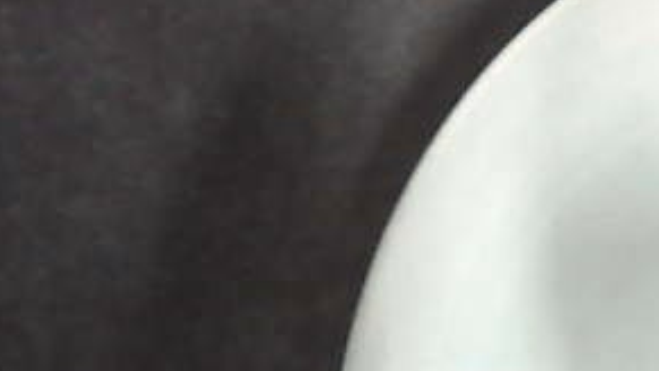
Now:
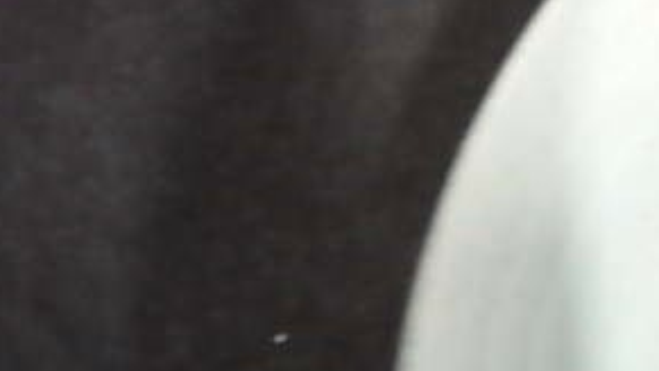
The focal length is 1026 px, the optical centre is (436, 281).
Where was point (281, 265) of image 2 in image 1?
[257, 336]
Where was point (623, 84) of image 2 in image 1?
[533, 177]
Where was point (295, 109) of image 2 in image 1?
[265, 208]
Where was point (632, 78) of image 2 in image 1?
[541, 171]
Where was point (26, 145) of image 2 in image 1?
[46, 246]
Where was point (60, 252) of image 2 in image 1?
[74, 331]
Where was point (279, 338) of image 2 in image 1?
out of view
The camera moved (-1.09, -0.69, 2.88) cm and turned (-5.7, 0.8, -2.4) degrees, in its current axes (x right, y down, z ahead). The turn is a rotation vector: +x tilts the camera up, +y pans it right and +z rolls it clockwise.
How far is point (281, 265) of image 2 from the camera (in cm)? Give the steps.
In image 1: (257, 336)
Lens distortion: small
Without the rotation = (257, 336) rotated by (5.7, -0.8, 2.4) degrees = (242, 226)
Shift in x = 242 - 281 = -39 px
Pixels from centre = 242 - 436 = -194 px
Depth = (focal length * move right - pixels from centre * move ahead) / shift = (1026 * (-1.09) - (-194) * 2.88) / (-39) = (-1118.34 - (-558.72)) / (-39) = -559.62 / (-39) = 14.3 cm
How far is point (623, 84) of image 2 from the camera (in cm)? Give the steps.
In image 1: (533, 177)
Lens distortion: small
Without the rotation = (533, 177) rotated by (5.7, -0.8, 2.4) degrees = (526, 77)
Shift in x = 526 - 623 = -97 px
Pixels from centre = 526 - 436 = 90 px
Depth = (focal length * move right - pixels from centre * move ahead) / shift = (1026 * (-1.09) - 90 * 2.88) / (-97) = (-1118.34 - 259.2) / (-97) = -1377.54 / (-97) = 14.2 cm
